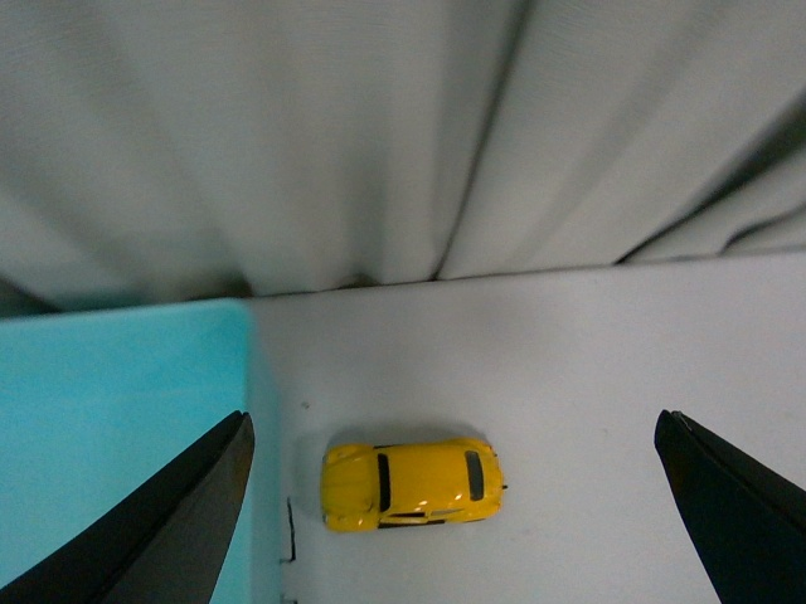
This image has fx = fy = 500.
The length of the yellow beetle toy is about 101 mm.
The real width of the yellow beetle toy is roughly 41 mm.
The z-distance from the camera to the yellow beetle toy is 259 mm.
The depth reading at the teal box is 302 mm.
